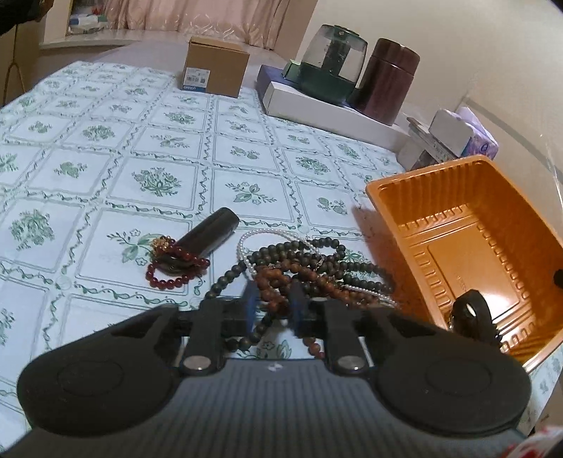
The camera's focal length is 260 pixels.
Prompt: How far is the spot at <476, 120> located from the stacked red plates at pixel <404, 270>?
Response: I can't tell, because I don't see any stacked red plates.

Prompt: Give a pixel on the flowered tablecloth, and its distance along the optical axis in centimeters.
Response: <105, 148>, 24.0 cm

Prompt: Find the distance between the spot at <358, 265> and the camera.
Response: Somewhere near 24.1 cm.

